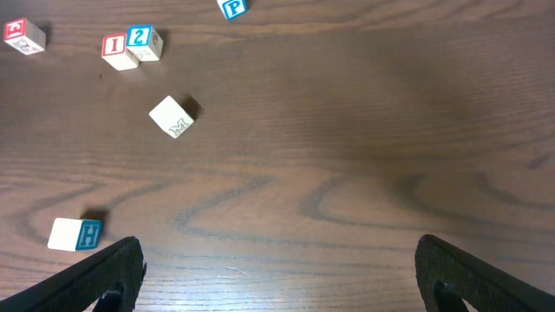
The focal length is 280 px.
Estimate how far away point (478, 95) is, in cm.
30.3
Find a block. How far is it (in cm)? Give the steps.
Pixel: (23, 35)
Endpoints: (16, 48), (33, 24)
Size in pixels = √((33 - 16)² + (48 - 24)²) = 29 px
Real size ≈ 3.9 cm
Depth = focal length × real size / size in pixels = 280 × 3.9 / 29 = 37.7 cm
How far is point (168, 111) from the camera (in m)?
0.309
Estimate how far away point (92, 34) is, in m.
0.387
